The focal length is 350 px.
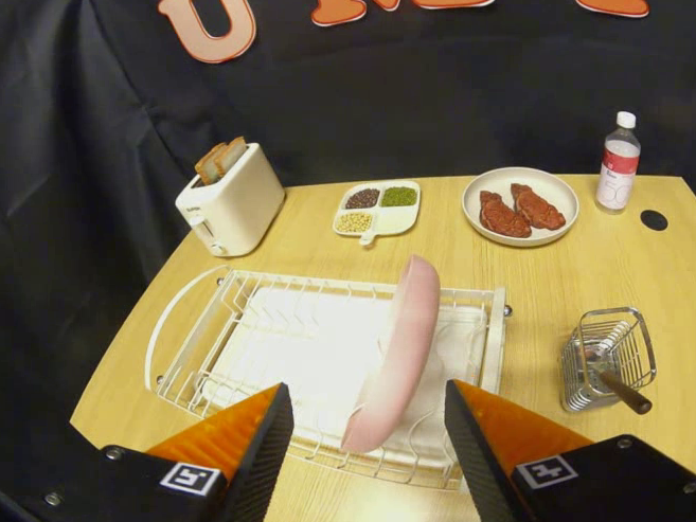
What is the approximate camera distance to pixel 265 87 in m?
0.647

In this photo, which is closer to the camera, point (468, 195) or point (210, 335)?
point (210, 335)

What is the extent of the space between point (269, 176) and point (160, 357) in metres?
0.434

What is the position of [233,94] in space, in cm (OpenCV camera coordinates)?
(-27.0, -43.6, 68.5)

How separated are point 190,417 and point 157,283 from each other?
343 millimetres

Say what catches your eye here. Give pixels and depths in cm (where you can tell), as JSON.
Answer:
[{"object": "basket", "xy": [607, 360], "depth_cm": 27.9}, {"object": "dish rack", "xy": [226, 318], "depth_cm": 50.2}, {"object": "pink plate", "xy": [397, 349]}]

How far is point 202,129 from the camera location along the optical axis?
80.1cm

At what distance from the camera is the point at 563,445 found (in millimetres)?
77

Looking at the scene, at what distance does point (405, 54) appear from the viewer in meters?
0.504

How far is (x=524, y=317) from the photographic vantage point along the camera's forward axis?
380 millimetres

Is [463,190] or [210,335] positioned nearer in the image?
[210,335]

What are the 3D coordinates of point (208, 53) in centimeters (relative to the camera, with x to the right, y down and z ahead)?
(-32.3, -52.8, 59.9)

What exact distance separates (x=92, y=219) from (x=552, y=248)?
104.7 cm

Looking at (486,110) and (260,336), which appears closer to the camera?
(260,336)

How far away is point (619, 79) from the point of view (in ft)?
1.239

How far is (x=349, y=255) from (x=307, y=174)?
37.8 cm

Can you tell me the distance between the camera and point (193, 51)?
599mm

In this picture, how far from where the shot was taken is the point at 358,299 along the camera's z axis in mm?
458
